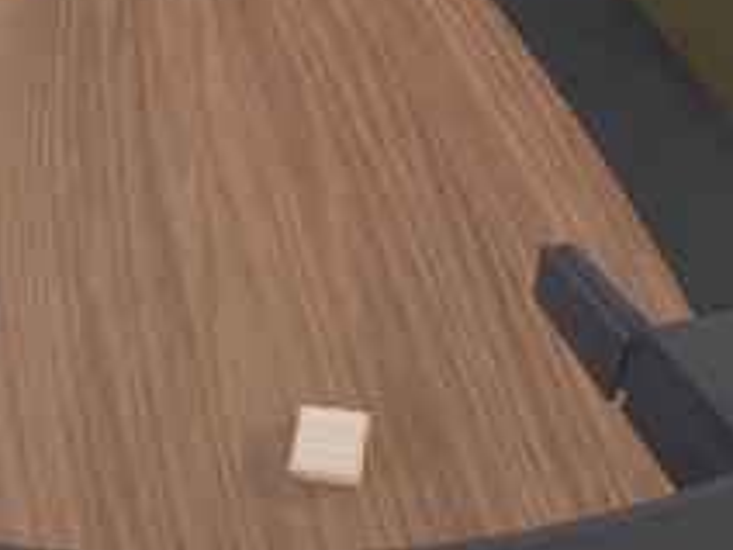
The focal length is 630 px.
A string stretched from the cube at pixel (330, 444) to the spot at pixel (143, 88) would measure 24.0 cm.
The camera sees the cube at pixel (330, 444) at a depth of 22.4 cm.
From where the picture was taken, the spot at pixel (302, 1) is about 37.3 cm away.
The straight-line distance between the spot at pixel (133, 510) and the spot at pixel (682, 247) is 127.4 cm.
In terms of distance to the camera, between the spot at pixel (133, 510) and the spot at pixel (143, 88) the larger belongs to the spot at pixel (143, 88).
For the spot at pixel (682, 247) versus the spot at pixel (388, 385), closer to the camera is the spot at pixel (388, 385).
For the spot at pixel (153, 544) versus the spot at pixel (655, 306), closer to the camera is the spot at pixel (153, 544).
